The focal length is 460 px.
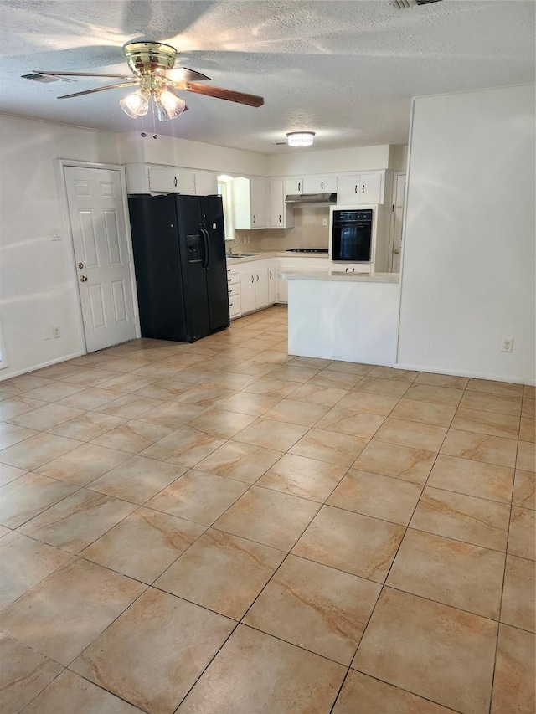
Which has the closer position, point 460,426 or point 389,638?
point 389,638

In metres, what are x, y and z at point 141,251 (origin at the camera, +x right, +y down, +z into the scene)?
(-1.56, -1.30, 5.70)

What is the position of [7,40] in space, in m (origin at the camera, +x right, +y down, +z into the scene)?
(-1.38, -1.68, 2.46)

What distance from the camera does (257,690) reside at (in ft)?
4.88

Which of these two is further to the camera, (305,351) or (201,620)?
(305,351)

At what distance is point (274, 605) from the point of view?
1815 mm

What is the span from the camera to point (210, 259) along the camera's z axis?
5.79 metres

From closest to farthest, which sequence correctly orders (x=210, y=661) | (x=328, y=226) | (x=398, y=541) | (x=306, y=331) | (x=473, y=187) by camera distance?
(x=210, y=661)
(x=398, y=541)
(x=473, y=187)
(x=306, y=331)
(x=328, y=226)

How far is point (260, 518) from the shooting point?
234 cm

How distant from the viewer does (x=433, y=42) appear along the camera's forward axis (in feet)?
8.64

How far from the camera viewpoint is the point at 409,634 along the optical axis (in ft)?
5.51

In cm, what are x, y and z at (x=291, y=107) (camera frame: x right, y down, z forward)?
(21, -223, 414)

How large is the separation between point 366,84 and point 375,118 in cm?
133

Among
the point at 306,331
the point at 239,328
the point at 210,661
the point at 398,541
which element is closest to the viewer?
the point at 210,661

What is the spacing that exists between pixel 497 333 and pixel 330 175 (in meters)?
4.08

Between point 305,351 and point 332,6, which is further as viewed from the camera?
point 305,351

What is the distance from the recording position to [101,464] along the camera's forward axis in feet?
9.51

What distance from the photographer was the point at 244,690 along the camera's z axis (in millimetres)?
1487

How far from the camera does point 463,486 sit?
8.47 feet

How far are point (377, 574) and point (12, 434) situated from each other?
268cm

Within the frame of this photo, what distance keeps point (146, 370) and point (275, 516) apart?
2765 mm

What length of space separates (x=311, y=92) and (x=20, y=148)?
2.73 meters

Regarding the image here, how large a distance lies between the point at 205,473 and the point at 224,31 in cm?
242
